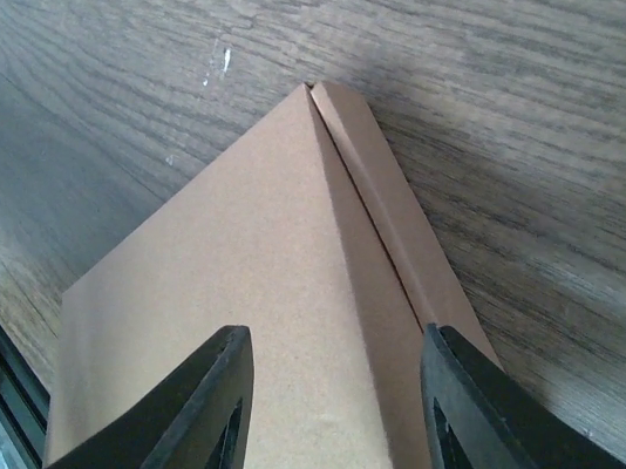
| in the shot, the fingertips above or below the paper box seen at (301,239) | below |
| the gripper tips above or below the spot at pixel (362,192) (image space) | below |
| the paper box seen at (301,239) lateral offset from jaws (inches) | left 0.4 |
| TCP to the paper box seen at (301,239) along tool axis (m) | 0.041 |
